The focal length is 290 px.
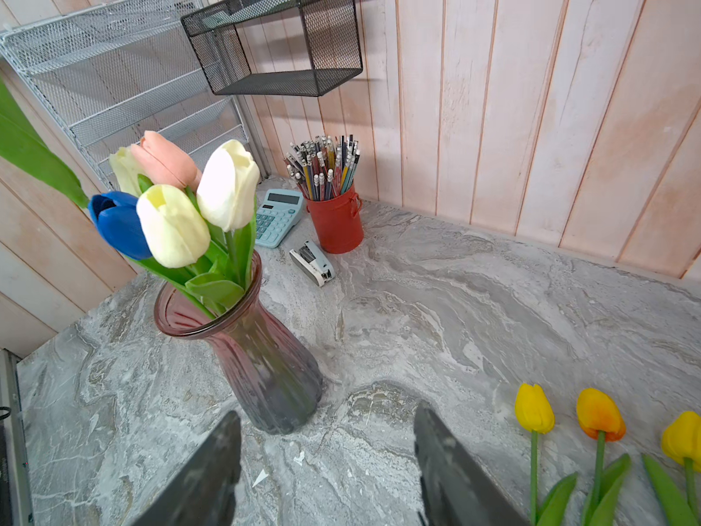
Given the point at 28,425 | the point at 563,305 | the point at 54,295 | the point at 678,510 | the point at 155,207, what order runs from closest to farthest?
1. the point at 155,207
2. the point at 678,510
3. the point at 563,305
4. the point at 28,425
5. the point at 54,295

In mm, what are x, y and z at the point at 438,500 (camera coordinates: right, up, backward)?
(21, -54, -74)

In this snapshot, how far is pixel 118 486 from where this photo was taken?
359mm

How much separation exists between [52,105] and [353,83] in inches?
22.51

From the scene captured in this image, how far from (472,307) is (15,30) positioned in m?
0.854

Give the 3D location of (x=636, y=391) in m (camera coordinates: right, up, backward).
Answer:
(0.299, -0.125, -0.331)

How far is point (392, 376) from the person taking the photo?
39.0cm

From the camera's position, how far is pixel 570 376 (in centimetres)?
35.3

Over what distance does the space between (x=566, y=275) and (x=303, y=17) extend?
0.489m

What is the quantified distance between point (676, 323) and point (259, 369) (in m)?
0.479

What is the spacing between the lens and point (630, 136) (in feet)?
1.222

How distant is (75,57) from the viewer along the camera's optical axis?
497mm

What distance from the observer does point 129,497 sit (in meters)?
0.349

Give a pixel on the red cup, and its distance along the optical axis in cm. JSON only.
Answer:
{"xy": [335, 223], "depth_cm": 52.9}

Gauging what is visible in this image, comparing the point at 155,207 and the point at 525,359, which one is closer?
the point at 155,207

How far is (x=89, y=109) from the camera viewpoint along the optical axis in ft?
1.831

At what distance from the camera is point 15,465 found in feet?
1.280

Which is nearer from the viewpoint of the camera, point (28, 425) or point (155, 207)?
point (155, 207)
